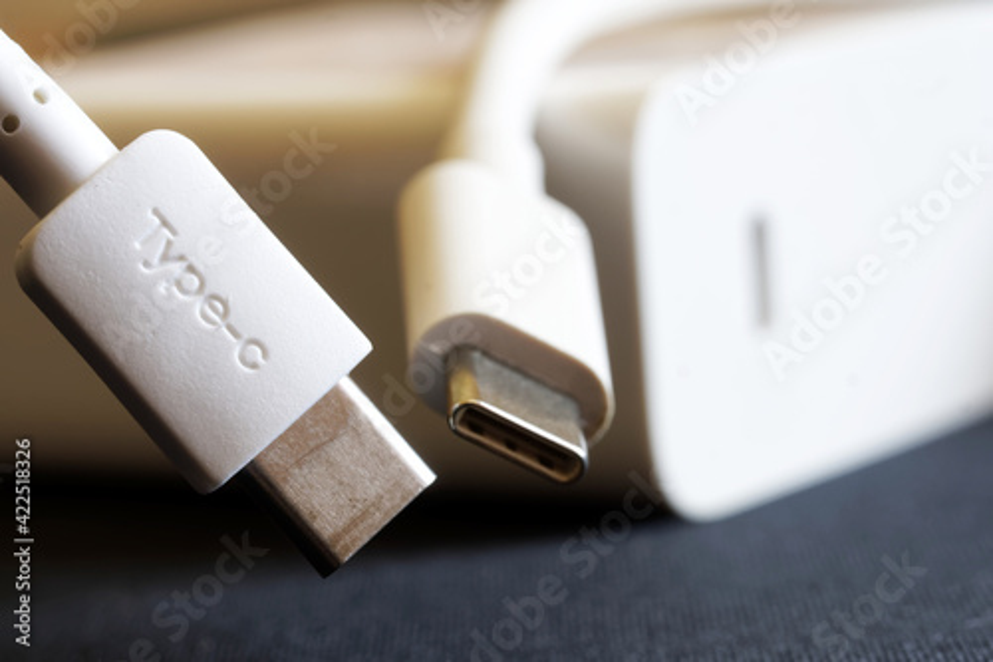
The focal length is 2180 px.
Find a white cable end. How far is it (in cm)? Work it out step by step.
Position in the image: (503, 289)
Endpoints: (424, 173), (598, 436)
Size in pixels = sqrt((598 - 424)**2 + (436 - 173)**2) = 315 px
Actual size ~ 1.8 cm
Depth = focal length * actual size / size in pixels = 2180 * 1.8 / 315 = 12.5 cm
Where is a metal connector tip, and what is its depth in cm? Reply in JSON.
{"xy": [338, 476], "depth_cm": 11.5}
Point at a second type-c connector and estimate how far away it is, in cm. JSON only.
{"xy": [515, 416], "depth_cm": 11.9}
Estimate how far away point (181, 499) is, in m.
0.165
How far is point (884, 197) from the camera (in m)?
0.164
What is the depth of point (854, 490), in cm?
16.4
